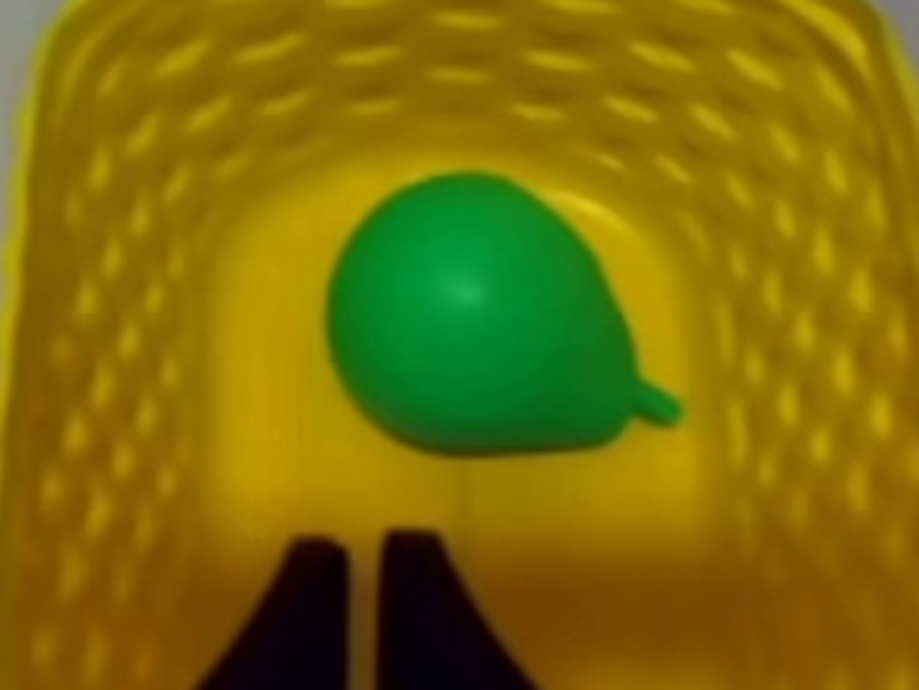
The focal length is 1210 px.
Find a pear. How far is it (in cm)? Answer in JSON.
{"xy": [474, 314], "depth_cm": 24.9}
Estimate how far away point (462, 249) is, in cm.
25.1
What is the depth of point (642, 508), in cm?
29.7
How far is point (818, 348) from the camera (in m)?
0.266
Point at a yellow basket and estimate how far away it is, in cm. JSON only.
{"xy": [32, 338], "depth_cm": 20.6}
